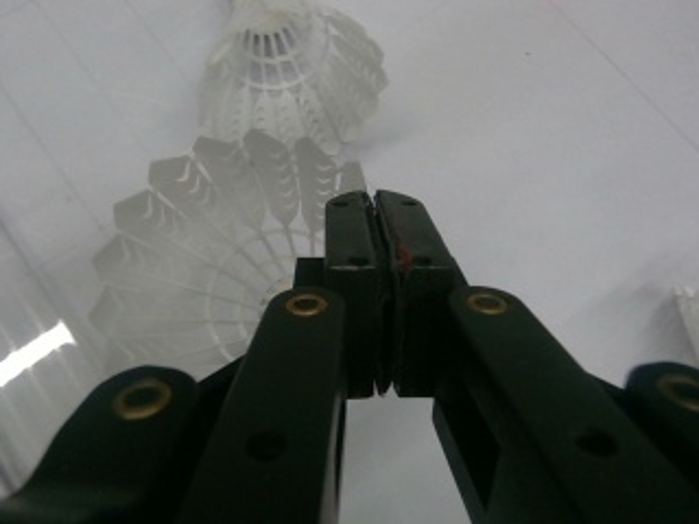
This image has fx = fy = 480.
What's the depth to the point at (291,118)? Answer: 19.0 cm
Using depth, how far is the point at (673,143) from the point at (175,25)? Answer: 21.5 cm
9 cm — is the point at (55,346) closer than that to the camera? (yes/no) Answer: No
